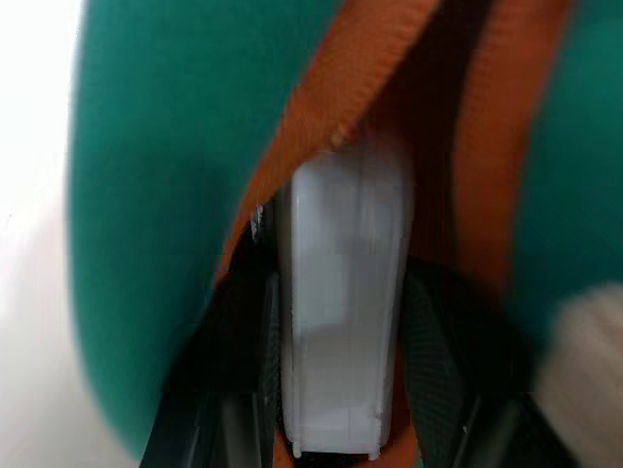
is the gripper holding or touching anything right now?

it looks like a pale, whitish rectangular object is between the dark gripper fingers.

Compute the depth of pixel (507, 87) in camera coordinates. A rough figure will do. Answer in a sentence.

I'd say 6 centimetres.

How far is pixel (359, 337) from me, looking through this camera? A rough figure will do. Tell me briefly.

Somewhere near 9 centimetres.

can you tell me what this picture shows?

a blurry close-up of a whitish rectangular object between dark gripper fingers, surrounded by teal green material with orange trim.

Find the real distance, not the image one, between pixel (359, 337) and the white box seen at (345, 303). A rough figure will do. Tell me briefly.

Close to 1 centimetre.

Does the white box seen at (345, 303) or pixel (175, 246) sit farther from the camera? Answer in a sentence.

My answer is the white box seen at (345, 303).

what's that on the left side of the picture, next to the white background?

a teal green fabric-like thing with orange edging

